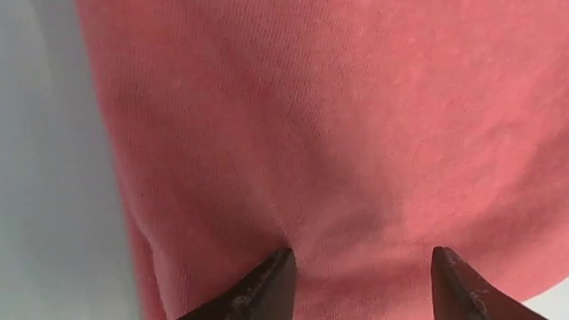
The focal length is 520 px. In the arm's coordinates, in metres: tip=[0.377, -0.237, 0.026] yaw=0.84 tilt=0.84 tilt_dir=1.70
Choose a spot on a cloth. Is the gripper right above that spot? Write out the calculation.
Cloth: at (375, 77)
Where the gripper would land: (349, 255)
Offset right in the picture ≈ 0.006 m
Offset up in the picture ≈ 0.051 m
Picture right, in the arm's axes = (cos(yaw), sin(yaw)) = (cos(0.84), sin(0.84)) = (0.667, 0.745)
Picture up, in the arm's axes = (-sin(yaw), cos(yaw)) = (-0.745, 0.667)
Move = offset right * picture right + offset up * picture up = 0.006 * (0.667, 0.745) + 0.051 * (-0.745, 0.667) = (-0.034, 0.038) m
New position = tip + move = (0.377, -0.237) + (-0.034, 0.038) = (0.343, -0.199) m
Length of the move = sqrt((-0.034)^2 + 0.038^2) = 0.051 m
Lined up (within 0.02 m)? 0.051 >= 0.02, so no
